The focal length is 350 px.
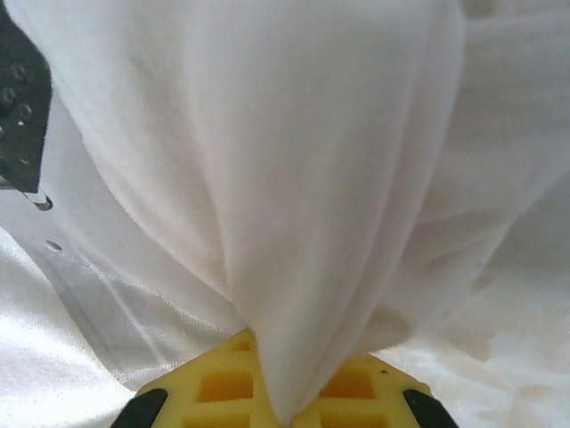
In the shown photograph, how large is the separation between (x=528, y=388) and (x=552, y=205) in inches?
1.97

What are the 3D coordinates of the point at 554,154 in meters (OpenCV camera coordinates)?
(0.059, -0.014, 0.077)

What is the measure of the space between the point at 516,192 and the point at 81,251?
0.381 feet

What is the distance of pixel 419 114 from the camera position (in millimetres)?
78

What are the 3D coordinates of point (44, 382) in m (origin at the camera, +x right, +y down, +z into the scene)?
(-0.085, 0.058, 0.122)

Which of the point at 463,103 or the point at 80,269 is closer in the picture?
the point at 463,103

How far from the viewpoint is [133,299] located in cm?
10.5

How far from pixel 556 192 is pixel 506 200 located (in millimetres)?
11

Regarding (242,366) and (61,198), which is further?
(61,198)

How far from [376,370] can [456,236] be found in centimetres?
3.8

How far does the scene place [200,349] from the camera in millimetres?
103

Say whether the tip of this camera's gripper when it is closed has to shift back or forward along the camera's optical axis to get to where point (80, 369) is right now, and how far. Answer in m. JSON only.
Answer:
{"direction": "forward", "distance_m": 0.025}

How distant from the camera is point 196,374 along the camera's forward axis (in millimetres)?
69

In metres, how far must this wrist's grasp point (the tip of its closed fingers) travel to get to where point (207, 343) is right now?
0.03

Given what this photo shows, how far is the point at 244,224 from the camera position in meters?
0.09

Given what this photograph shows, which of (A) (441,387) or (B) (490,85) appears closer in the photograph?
(B) (490,85)

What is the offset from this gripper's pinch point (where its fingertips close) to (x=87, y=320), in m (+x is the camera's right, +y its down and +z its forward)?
(-0.064, -0.003, 0.018)

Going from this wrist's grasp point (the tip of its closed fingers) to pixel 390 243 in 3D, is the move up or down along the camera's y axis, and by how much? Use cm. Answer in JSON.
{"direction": "up", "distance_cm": 2.9}

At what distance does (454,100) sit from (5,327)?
152 millimetres

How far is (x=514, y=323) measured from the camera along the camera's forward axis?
8.8 centimetres

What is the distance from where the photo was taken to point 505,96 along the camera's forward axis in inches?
2.99

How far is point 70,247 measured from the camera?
103 millimetres

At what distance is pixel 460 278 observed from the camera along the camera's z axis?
0.09m

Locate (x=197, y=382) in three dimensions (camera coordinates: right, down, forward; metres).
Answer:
(-0.017, 0.031, 0.067)
